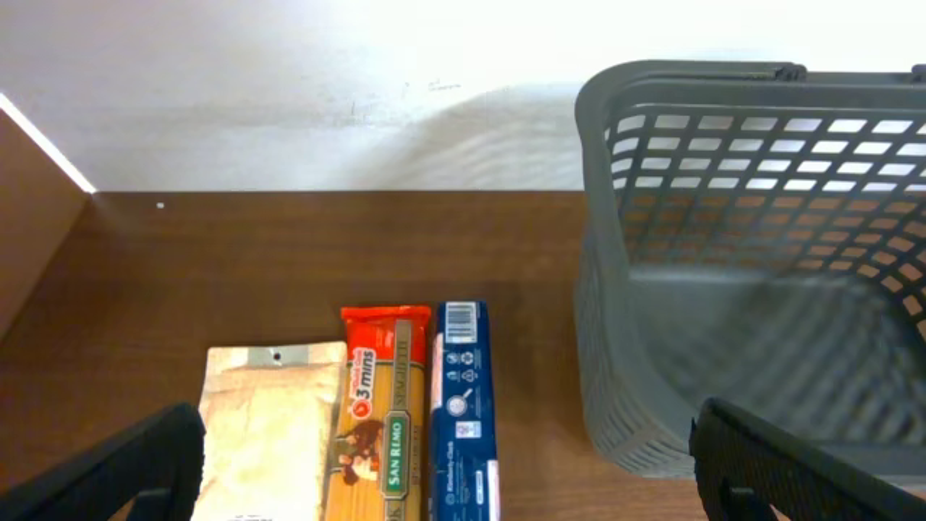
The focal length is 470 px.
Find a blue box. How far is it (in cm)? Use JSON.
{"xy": [465, 500], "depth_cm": 38.4}
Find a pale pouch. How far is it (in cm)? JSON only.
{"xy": [271, 388], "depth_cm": 49.4}
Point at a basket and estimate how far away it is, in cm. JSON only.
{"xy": [750, 298], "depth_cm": 54.0}
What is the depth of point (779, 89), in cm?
36.7
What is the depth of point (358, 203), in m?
0.663
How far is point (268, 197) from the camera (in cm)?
67.1
